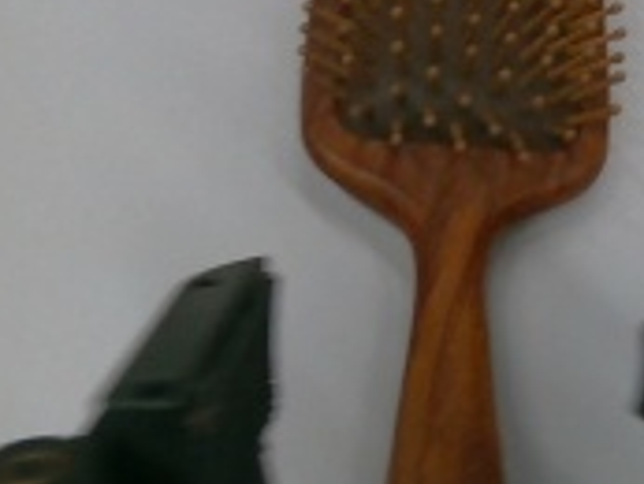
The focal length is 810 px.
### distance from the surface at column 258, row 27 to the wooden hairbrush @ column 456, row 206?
8.3 centimeters

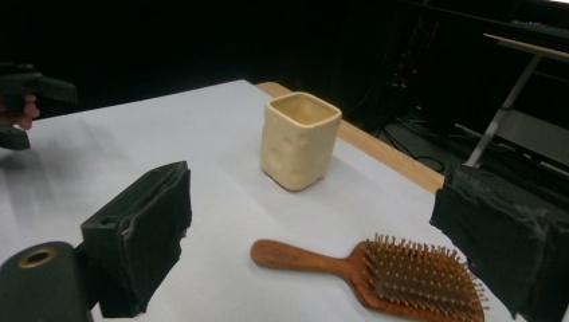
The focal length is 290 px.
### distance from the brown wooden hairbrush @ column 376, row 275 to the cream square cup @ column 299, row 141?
17.0 centimeters

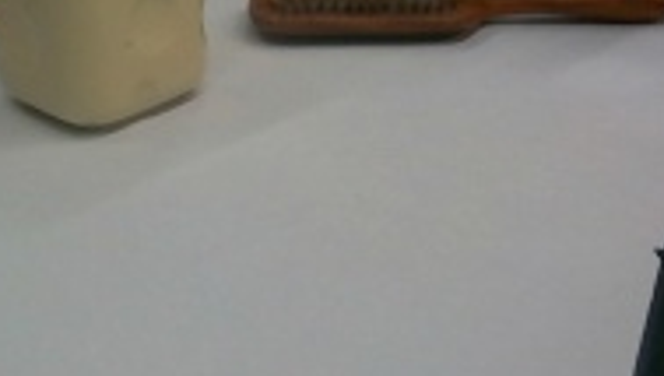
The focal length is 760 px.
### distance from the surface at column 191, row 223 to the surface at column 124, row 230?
2.4 centimeters

